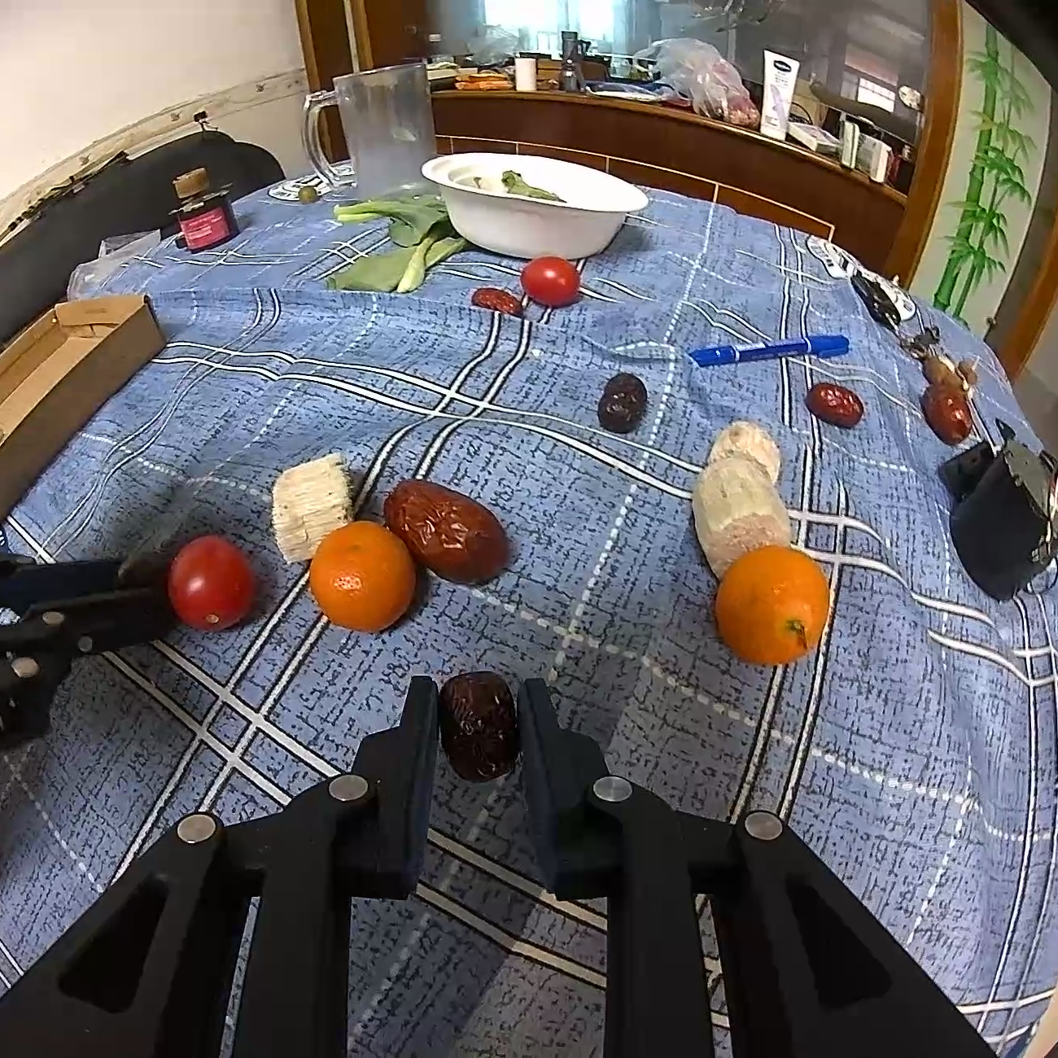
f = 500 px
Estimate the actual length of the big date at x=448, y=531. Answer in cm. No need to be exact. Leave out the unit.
4
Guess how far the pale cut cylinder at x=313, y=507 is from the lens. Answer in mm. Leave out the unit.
150
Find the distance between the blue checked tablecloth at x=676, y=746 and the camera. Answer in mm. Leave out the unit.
126
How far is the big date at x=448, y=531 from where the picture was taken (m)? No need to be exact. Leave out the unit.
0.14
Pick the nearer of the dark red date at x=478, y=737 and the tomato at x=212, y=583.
dark red date
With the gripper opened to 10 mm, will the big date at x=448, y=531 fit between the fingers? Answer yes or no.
no
